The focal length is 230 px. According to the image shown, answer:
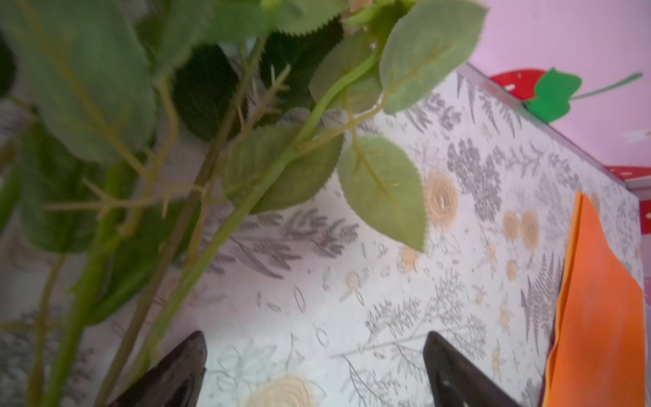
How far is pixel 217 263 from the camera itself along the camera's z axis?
0.103 meters

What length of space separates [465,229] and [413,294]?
0.251 ft

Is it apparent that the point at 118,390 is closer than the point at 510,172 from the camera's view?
Yes

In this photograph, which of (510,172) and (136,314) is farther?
(510,172)

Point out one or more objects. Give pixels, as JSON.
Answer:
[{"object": "stems", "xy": [218, 243]}]

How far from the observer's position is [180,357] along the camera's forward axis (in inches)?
3.07

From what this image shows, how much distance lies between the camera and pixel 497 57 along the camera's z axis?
0.678 ft

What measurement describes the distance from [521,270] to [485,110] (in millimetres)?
153

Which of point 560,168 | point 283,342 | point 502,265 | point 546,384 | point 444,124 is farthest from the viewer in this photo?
point 560,168

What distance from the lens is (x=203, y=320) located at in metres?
0.099

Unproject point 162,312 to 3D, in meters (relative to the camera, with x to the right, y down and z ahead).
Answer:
(-0.062, 0.037, 0.091)

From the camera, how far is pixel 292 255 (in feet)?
0.391

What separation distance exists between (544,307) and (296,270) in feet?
0.964

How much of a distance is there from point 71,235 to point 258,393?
97mm

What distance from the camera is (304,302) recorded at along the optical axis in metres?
0.121

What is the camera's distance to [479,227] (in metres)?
0.199

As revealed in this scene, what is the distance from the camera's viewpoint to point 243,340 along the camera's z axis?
106mm

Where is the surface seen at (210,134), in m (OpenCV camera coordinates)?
(-0.047, -0.033, 0.103)
